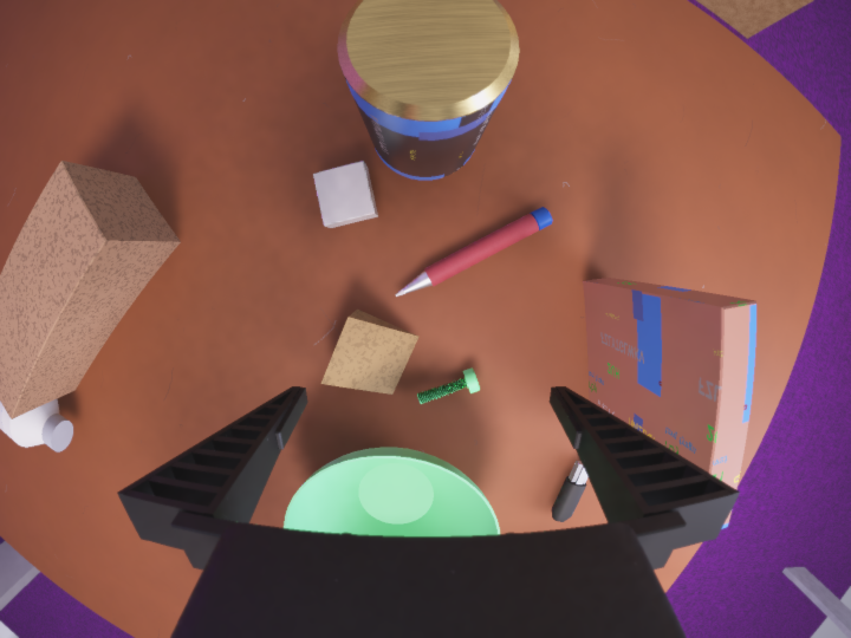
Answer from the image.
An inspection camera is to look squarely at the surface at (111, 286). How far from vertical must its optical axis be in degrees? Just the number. 90
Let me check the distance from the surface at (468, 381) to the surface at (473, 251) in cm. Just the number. 7.9
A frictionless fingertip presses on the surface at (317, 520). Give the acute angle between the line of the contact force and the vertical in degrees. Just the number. 58
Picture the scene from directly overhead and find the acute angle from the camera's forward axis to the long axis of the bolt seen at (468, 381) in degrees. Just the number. 75
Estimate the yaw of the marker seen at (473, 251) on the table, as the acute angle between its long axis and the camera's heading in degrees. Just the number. 66
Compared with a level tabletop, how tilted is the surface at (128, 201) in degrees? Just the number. 90
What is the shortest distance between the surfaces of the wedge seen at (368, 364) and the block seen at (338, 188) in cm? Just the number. 5.4
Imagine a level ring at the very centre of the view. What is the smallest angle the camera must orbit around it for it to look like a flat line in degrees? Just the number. 81
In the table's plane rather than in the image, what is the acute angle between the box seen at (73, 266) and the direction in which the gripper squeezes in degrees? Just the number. 40
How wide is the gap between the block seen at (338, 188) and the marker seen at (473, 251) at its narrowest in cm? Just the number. 4.3
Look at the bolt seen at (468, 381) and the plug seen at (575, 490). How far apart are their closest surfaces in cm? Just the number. 9.5
